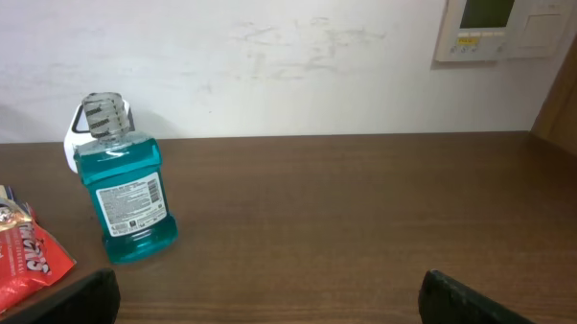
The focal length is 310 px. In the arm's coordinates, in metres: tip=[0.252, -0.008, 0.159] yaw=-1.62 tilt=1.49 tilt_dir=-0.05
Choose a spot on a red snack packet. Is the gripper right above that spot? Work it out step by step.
Red snack packet: at (17, 260)
Where the gripper would land: below the picture
Gap right in the picture ≈ -0.243 m
Gap up in the picture ≈ 0.150 m
Picture right, in the arm's axes = (cos(yaw), sin(yaw)) = (cos(-1.62), sin(-1.62)) = (-0.049, -0.999)
Picture up, in the arm's axes = (-sin(yaw), cos(yaw)) = (0.999, -0.049)
Move = gap right × picture right + gap up × picture up = -0.243 × (-0.049, -0.999) + 0.150 × (0.999, -0.049) = (0.162, 0.235) m
New position = tip + move = (0.252, -0.008) + (0.162, 0.235) = (0.414, 0.227) m
Distance to move = √(0.162² + 0.235²) = 0.285 m
Lined up (within 0.02 m)? 0.285 ≥ 0.02, so no
